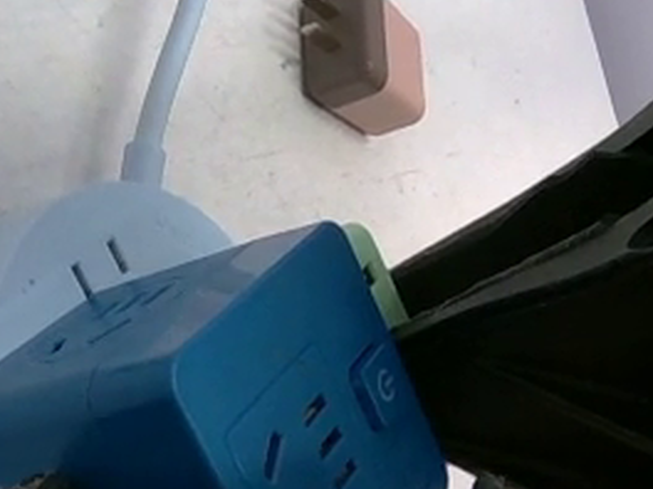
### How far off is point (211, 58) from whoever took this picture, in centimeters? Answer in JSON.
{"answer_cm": 30.9}

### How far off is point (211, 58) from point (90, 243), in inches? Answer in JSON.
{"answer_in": 4.6}

